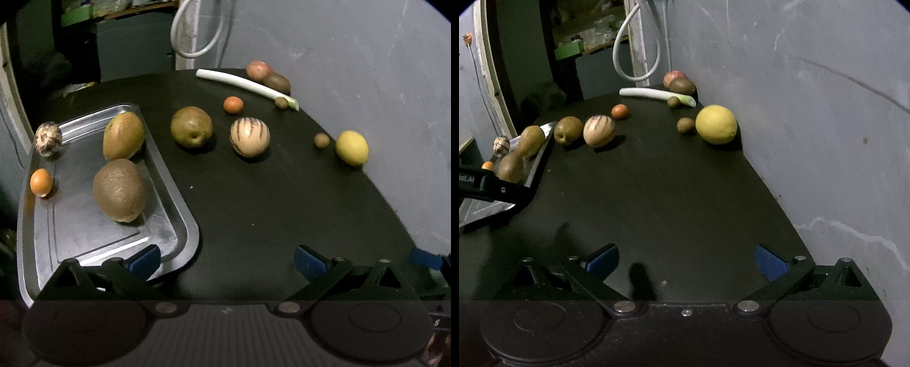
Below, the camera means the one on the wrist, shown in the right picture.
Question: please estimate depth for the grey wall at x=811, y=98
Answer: Roughly 0.134m.

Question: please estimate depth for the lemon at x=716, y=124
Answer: Roughly 0.262m.

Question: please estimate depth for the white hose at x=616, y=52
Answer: Roughly 0.586m.

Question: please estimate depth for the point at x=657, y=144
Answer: Roughly 0.312m.

